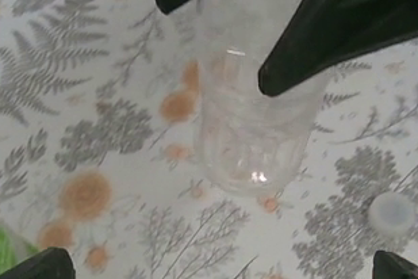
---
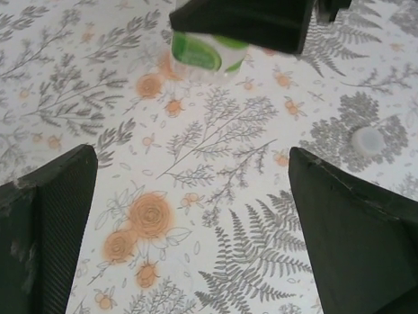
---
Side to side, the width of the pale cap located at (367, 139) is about 3.5 cm.
